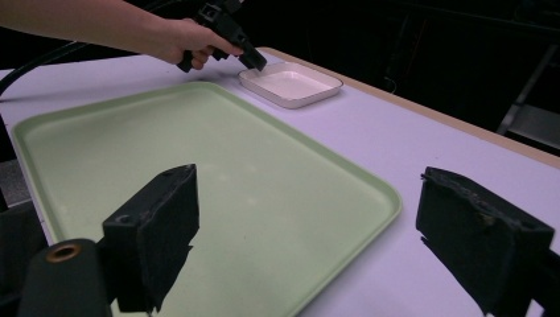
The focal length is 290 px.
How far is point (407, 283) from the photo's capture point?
223 millimetres

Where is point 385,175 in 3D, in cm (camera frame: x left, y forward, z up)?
(-12.3, 33.5, -2.0)

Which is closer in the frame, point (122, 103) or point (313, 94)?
point (122, 103)

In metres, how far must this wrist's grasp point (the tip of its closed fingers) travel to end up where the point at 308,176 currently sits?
0.203

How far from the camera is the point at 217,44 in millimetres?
462

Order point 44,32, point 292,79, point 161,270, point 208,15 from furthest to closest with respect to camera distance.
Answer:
point 292,79 > point 208,15 > point 44,32 > point 161,270

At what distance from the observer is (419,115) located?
1.543 feet

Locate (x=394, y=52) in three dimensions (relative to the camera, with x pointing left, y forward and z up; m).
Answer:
(-0.660, 1.646, 0.611)

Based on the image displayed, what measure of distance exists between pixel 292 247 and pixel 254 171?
0.346 feet

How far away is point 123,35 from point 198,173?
0.230 meters

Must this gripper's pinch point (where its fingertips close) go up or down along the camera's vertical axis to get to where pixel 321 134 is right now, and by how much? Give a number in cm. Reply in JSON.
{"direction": "up", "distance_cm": 4.0}

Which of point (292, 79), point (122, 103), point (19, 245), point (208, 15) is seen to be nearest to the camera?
point (19, 245)

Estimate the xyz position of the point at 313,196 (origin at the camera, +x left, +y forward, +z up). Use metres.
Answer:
(-0.034, 0.290, -0.038)

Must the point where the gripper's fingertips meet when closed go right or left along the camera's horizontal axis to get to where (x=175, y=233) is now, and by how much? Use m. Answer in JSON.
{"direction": "left", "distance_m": 0.037}

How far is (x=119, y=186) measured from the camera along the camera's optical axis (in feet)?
0.921

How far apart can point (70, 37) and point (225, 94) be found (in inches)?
8.23

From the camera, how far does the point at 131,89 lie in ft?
1.560

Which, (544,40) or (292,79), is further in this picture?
(544,40)

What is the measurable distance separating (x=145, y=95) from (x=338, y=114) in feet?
0.974

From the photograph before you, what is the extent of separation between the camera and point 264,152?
34.5cm

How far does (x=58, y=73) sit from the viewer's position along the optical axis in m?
0.506

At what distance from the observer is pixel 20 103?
0.409 metres

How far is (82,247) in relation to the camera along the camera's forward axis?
61 mm

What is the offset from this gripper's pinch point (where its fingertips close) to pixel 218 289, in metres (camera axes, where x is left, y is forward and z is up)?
(0.052, 0.092, -0.088)

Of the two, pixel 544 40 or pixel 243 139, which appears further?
pixel 544 40

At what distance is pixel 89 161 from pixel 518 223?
0.355m

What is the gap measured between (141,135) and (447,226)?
0.352 metres
